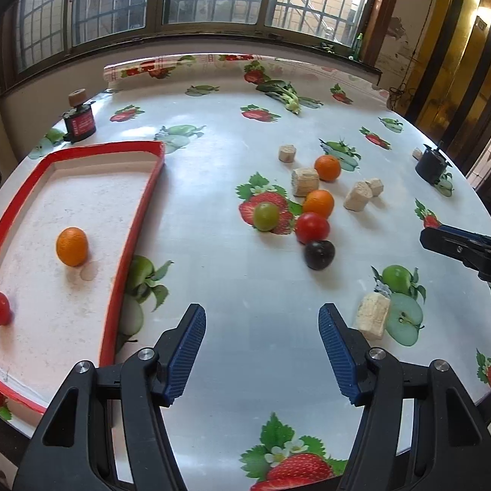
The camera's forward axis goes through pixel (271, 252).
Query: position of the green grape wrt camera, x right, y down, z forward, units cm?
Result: (0.4, -2.9, 21.3)
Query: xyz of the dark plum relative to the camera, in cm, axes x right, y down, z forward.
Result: (5.0, 0.7, 19.4)
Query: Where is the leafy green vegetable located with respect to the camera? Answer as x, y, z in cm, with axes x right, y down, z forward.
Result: (5.4, -34.9, 44.7)
